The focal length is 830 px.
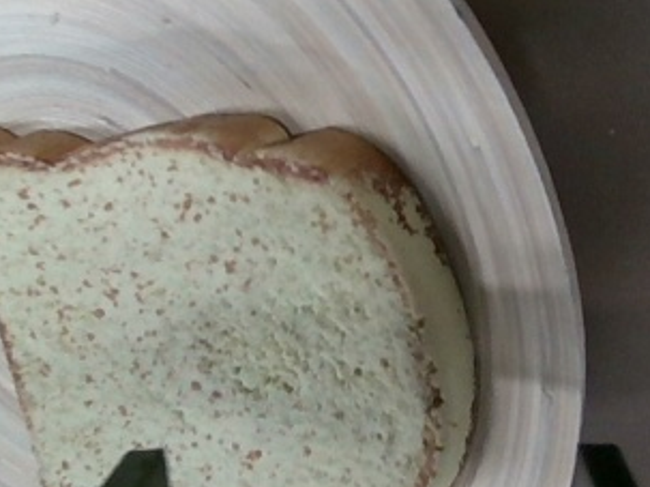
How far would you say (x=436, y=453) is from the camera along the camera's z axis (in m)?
0.20

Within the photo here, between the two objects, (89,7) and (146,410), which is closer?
(89,7)

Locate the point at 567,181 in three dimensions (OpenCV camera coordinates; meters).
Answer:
(0.062, -0.016, 0.207)

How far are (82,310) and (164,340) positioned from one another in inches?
1.04

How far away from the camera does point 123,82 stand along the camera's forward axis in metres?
0.22

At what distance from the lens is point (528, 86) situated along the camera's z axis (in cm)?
20.0

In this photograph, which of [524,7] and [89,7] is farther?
[89,7]

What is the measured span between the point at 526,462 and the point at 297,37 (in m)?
0.11

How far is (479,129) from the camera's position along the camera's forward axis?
0.550 feet

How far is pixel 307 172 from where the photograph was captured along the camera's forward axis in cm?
18.6

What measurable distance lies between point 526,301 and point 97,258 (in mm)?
116

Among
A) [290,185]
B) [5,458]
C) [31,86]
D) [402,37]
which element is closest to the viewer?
[402,37]

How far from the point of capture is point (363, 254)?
18.7cm

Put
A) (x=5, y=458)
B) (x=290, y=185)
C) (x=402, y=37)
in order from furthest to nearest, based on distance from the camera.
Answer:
(x=5, y=458), (x=290, y=185), (x=402, y=37)

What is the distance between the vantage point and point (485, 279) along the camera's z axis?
186 millimetres

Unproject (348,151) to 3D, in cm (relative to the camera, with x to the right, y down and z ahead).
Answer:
(0.5, -2.1, 18.7)

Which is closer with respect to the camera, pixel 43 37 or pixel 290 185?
pixel 290 185

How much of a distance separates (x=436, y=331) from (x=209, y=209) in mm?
62

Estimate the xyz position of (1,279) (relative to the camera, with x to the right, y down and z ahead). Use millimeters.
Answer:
(-91, 10, 248)

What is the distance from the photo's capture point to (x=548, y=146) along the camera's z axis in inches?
8.05

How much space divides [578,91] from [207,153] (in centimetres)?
9.1

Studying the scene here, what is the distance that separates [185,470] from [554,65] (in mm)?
152

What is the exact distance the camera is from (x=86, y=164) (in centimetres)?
21.7
